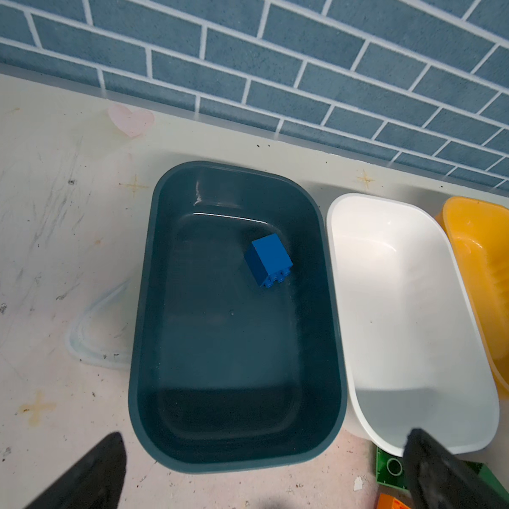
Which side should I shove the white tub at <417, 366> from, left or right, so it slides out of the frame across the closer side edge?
left
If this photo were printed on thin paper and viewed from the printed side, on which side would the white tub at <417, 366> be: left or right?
right
